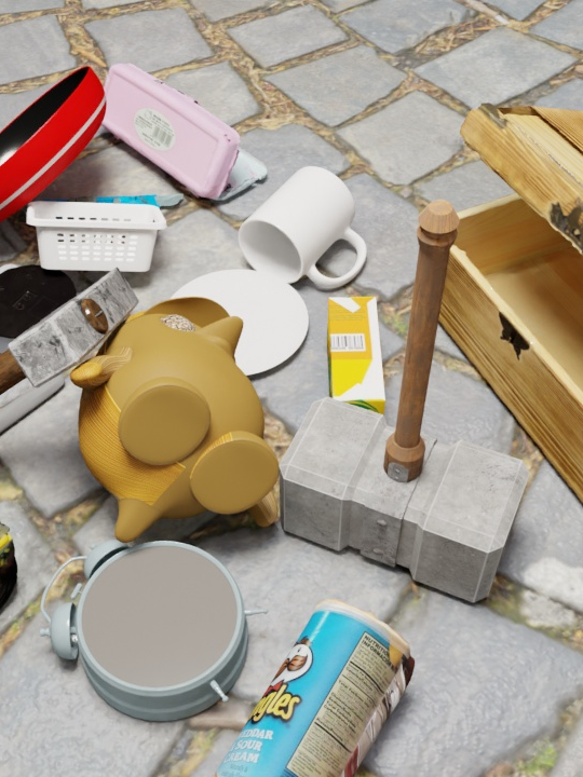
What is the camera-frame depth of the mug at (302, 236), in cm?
94.0
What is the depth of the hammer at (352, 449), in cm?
64.3
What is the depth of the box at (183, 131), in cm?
107.0
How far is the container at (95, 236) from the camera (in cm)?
94.7
